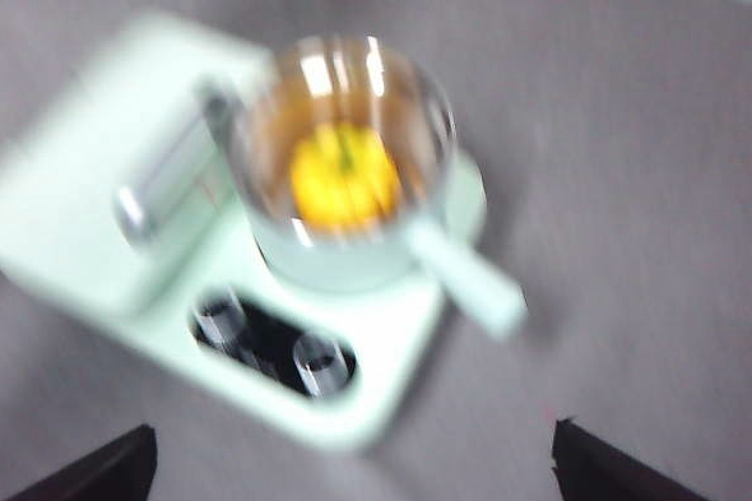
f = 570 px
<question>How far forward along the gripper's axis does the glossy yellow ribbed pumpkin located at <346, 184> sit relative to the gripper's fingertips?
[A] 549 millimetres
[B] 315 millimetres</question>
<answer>B</answer>
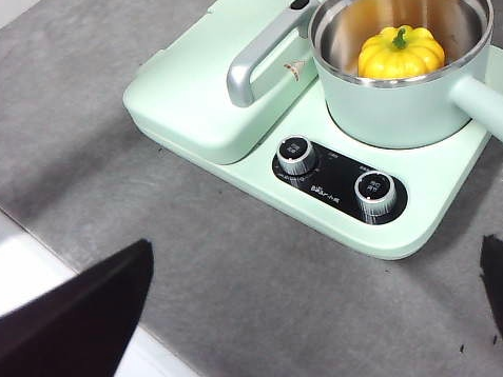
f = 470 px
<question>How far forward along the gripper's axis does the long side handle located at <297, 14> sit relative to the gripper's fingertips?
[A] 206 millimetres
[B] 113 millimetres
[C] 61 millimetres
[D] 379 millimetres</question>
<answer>D</answer>
